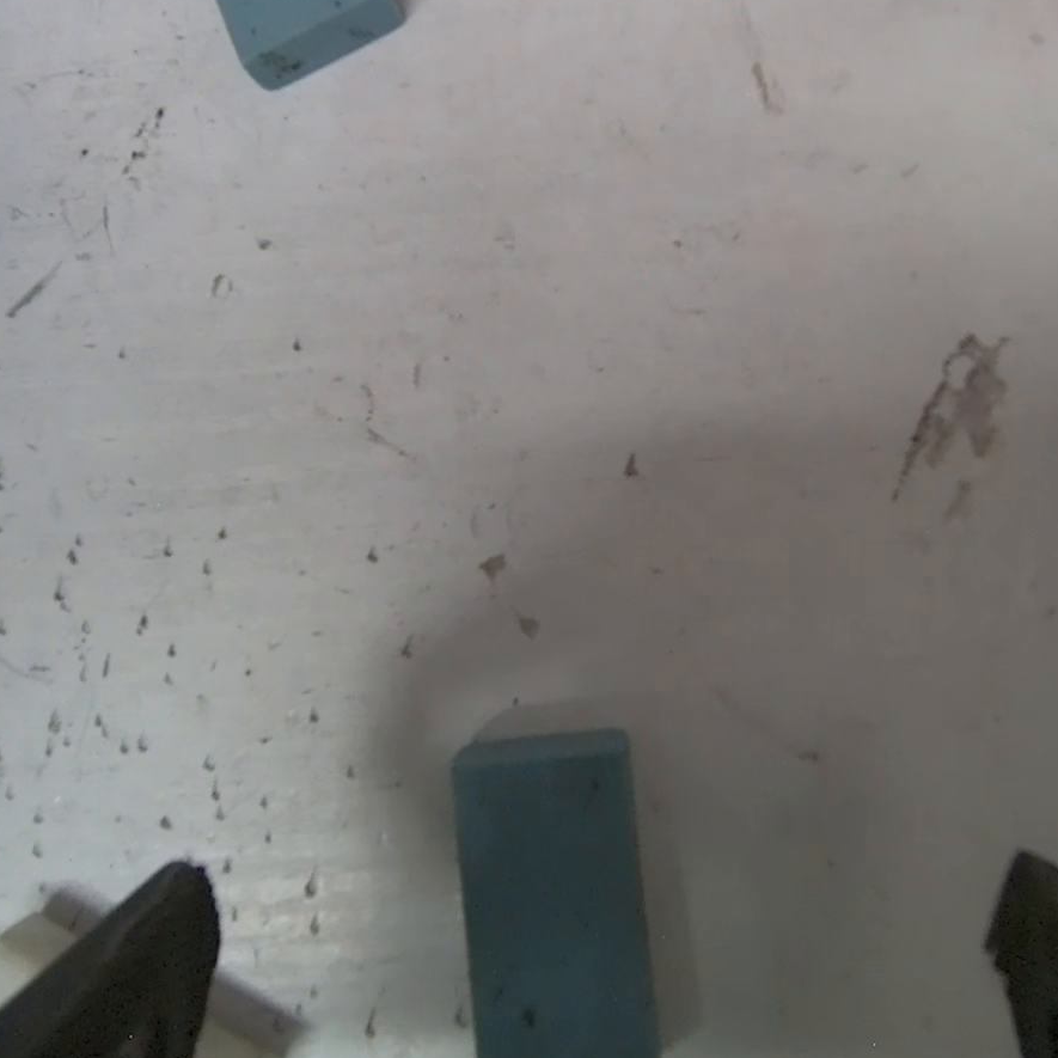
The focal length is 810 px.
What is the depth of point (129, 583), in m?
0.127
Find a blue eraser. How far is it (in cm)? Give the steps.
Location: (557, 928)
Opposite edges: (463, 919), (647, 903)
Apparent span = sqrt((647 - 463)^2 + (919 - 903)^2) = 185 px
True span: about 2.5 cm
Distance from the camera = focal length * true span / apparent span = 810 * 2.5 / 185 = 10.9 cm
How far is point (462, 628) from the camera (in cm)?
12.3
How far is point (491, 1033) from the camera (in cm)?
10.9
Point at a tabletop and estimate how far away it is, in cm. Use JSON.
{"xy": [817, 232], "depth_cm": 12.3}
